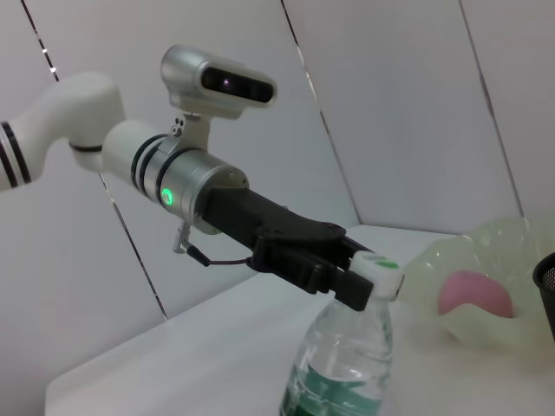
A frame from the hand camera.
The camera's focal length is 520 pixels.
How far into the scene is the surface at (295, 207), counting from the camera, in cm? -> 98.2 cm
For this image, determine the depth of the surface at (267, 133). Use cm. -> 94.7 cm
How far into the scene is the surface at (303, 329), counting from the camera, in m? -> 0.659 m
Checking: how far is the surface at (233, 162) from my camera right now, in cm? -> 93.2 cm
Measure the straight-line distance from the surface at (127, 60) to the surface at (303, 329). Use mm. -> 513 mm
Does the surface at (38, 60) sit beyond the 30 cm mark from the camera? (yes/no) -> yes
